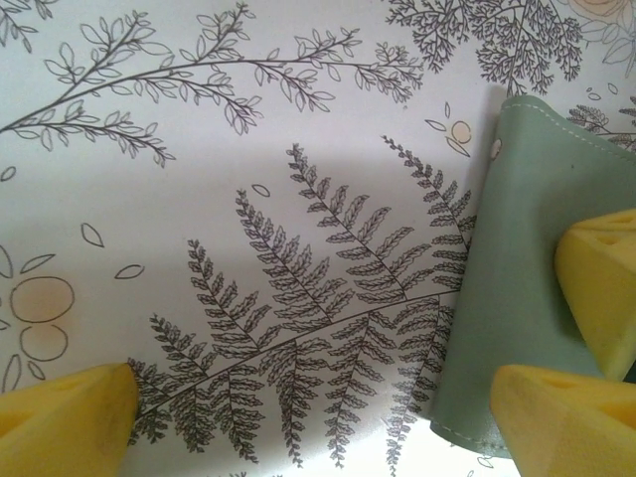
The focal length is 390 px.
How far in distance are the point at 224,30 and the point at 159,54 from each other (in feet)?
0.060

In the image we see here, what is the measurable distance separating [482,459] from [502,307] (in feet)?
0.170

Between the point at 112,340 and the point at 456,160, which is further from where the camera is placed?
the point at 456,160

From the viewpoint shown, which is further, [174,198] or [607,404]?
[174,198]

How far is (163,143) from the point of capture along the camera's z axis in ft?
0.322

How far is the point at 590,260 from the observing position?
11.1 cm

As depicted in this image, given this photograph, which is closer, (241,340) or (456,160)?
(241,340)

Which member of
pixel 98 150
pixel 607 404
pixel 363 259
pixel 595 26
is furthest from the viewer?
pixel 595 26

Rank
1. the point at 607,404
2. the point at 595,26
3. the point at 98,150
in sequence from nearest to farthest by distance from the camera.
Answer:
the point at 607,404 → the point at 98,150 → the point at 595,26

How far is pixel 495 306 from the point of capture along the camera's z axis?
4.71 inches

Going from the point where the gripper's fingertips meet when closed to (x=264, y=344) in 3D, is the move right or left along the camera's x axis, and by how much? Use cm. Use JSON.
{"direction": "left", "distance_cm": 1.7}

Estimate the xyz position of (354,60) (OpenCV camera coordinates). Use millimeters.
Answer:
(10, -53, 114)

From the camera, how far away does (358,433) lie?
0.372ft

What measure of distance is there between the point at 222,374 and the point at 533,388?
2.92 inches

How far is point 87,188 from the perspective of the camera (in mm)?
93

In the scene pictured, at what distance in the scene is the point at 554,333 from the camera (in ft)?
0.411

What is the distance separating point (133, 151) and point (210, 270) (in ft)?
0.116

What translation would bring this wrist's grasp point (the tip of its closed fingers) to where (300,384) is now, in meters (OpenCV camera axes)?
(-0.008, 0.006, 0.015)

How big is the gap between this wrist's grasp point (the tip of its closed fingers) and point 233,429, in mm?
32

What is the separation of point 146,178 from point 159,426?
0.206 ft

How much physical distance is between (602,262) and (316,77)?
95 mm

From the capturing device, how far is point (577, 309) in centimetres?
11.6

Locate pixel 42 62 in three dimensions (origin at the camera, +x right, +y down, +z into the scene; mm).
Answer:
(-66, -42, 90)

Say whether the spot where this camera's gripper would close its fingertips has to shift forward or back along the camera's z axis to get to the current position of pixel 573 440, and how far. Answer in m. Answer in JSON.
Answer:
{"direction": "back", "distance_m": 0.023}

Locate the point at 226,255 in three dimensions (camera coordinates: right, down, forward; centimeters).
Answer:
(-2.5, 0.4, 10.2)

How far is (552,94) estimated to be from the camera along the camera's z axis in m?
0.137

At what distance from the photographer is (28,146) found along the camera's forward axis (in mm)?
89
